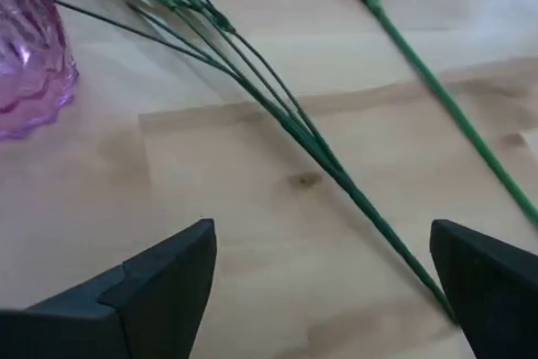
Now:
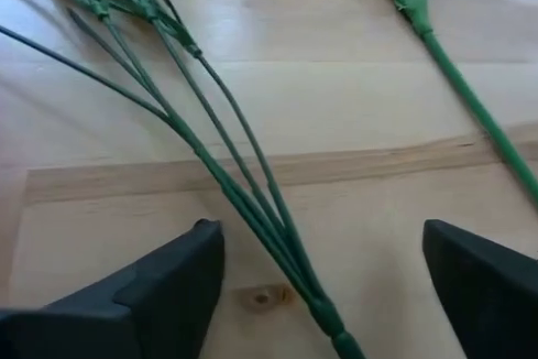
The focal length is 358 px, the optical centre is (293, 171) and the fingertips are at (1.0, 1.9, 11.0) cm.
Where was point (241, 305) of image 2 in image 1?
[291, 184]
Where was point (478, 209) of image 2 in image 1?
[420, 124]
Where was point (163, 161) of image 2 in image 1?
[225, 103]
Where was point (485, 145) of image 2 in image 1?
[423, 85]
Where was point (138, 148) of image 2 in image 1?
[205, 96]
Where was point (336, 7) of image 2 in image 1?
out of view
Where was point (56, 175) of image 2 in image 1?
[155, 118]
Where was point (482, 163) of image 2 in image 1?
[422, 97]
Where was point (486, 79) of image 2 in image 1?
[423, 41]
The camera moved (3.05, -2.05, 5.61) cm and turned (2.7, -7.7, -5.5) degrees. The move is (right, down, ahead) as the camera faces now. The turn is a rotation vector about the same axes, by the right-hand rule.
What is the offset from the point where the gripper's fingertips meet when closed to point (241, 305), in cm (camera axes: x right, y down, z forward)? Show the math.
In image 1: (291, 184)
Lens distortion: small
Without the rotation = (291, 184) rotated by (-2.7, 7.7, 5.5) degrees = (337, 203)
Disparity in y = 203 − 305 = -102 px
Pixels from centre = 203 − 171 = 32 px
Depth = (focal length × move down − pixels from centre × move ahead) / disparity = (358 × (-2.05) − 32 × 5.61) / (-102) = (-733.9 − 179.52) / (-102) = -913.42 / (-102) = 9.0 cm
Right of the camera = (x − centre x) × depth / focal length = (241 − 293) × 9.0 / 358 = -1.3 cm
Down from the camera = (y − centre y) × depth / focal length = (305 − 171) × 9.0 / 358 = 3.4 cm
From the fingertips = (right, down, depth) − fingertips = (-1.3, 3.4, 9.0) − (1.0, 1.9, 11.0) = (-2.3, 1.5, -2.0) cm
Between the fingers? maybe
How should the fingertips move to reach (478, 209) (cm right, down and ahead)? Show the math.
In image 1: (420, 124)
Lens distortion: small
Without the rotation = (420, 124) rotated by (-2.7, 7.7, 5.5) degrees = (480, 154)
Disparity in y = 154 − 209 = -55 px
Pixels from centre = 154 − 171 = -17 px
Depth = (focal length × move down − pixels from centre × move ahead) / disparity = (358 × (-2.05) − (-17) × 5.61) / (-55) = (-733.9 − (-95.37)) / (-55) = -638.53 / (-55) = 11.6 cm
Right of the camera = (x − centre x) × depth / focal length = (478 − 293) × 11.6 / 358 = 6.0 cm
Down from the camera = (y − centre y) × depth / focal length = (209 − 171) × 11.6 / 358 = 1.2 cm
From the fingertips = (right, down, depth) − fingertips = (6.0, 1.2, 11.6) − (1.0, 1.9, 11.0) = (5.0, -0.7, 0.6) cm
Between the fingers? no
